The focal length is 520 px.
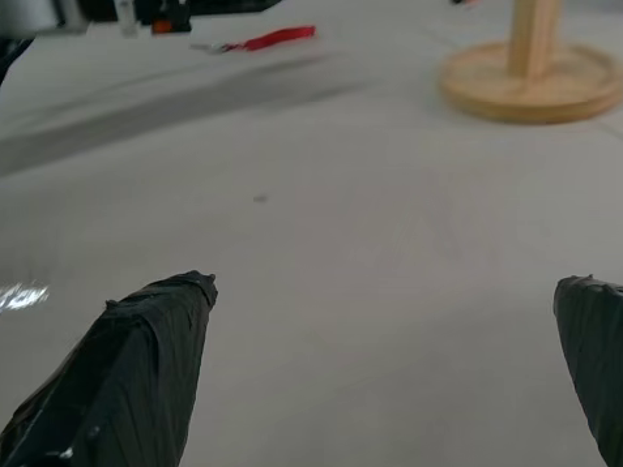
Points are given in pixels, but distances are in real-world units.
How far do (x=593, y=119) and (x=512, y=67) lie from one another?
0.219ft

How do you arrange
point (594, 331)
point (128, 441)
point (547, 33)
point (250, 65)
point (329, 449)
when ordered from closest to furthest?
point (128, 441) < point (594, 331) < point (329, 449) < point (547, 33) < point (250, 65)

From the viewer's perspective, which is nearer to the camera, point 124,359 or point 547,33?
point 124,359

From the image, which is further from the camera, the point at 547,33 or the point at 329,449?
the point at 547,33

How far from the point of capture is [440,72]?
0.352m

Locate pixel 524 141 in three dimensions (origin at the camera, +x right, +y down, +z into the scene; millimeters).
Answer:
(122, -53, 291)

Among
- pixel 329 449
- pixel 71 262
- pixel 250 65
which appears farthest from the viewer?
pixel 250 65

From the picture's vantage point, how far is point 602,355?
8.1cm

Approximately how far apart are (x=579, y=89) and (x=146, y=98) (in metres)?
0.314

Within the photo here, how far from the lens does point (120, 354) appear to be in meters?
0.066

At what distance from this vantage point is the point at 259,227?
0.855 ft

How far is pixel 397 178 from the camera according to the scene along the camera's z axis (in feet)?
0.916

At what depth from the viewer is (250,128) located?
347mm

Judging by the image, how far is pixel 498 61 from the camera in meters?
0.346

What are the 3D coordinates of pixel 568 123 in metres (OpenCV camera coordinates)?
(0.157, -0.067, 0.307)

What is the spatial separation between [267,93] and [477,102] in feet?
0.507

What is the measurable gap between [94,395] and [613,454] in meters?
0.075

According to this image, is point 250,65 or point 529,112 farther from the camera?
point 250,65

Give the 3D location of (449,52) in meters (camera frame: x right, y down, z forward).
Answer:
(0.111, -0.145, 0.412)

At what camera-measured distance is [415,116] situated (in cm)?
33.3

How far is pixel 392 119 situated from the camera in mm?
334

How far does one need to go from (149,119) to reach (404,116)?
0.184 m

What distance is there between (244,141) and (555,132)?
0.619 feet
